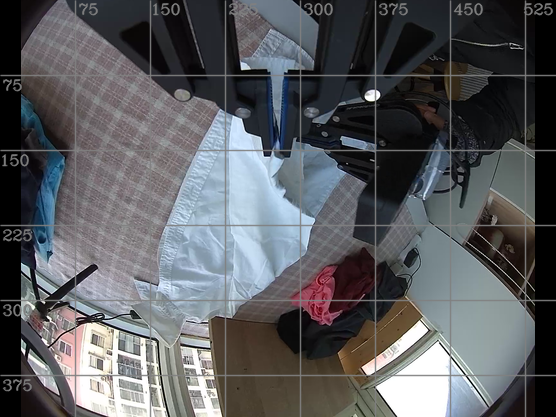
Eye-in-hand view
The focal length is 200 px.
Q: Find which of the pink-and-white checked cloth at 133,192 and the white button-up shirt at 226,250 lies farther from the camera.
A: The white button-up shirt.
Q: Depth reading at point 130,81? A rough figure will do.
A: 17 cm.
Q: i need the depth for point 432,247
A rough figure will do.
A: 63 cm.
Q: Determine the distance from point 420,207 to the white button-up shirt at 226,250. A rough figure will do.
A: 67 cm.
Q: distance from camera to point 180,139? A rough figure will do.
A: 24 cm.
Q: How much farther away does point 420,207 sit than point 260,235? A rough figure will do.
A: 28 cm.
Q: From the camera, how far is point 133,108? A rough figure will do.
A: 19 cm.
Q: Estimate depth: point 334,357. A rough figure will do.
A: 58 cm.
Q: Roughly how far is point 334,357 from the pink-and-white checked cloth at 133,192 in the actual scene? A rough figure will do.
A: 85 cm.
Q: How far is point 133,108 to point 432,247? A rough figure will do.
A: 101 cm.
